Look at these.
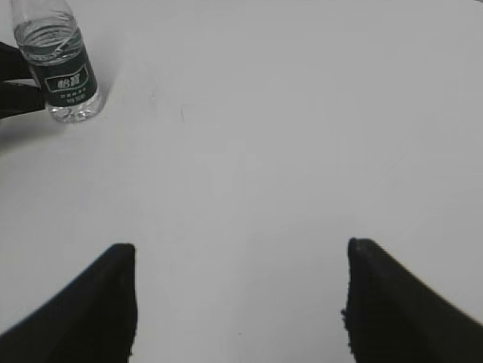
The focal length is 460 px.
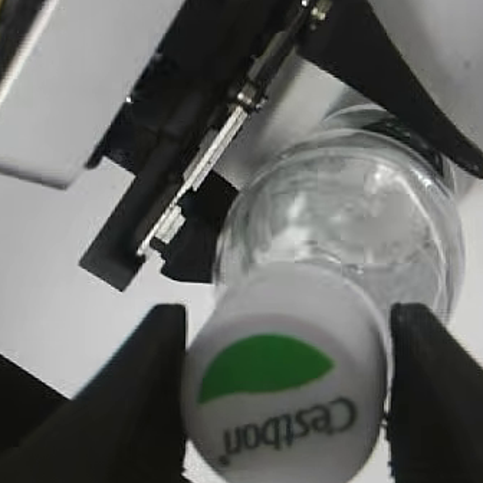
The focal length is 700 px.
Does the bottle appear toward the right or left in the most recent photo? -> right
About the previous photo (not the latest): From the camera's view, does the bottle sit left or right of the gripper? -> left
